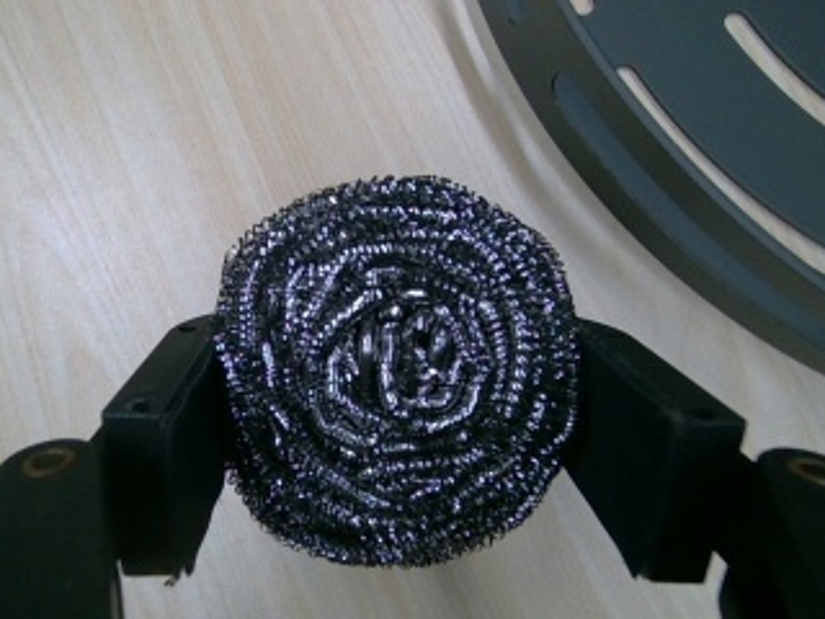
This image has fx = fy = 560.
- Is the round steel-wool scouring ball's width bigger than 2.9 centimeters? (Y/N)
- Y
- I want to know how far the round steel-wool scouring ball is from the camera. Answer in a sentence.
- From where the picture was taken, the round steel-wool scouring ball is about 7.9 centimeters away.
